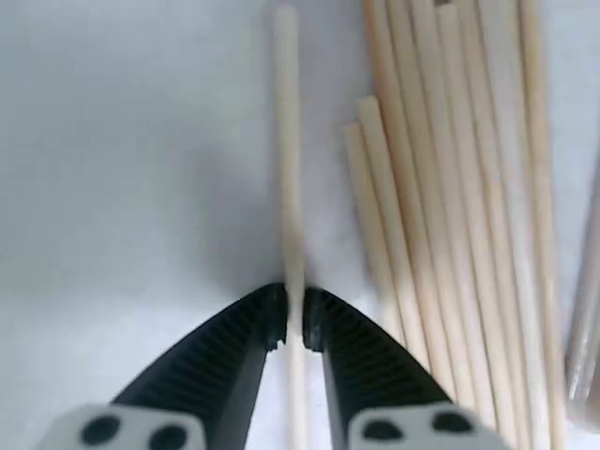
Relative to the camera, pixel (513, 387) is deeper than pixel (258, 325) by 1.2 in.
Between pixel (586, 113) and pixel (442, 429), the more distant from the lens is pixel (586, 113).
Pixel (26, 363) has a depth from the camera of 4.6 in.
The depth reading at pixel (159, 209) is 4.3 in.
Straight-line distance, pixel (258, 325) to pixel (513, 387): 3.4 in.
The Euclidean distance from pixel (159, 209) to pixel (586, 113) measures 4.7 in.
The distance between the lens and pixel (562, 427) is 5.5 in.
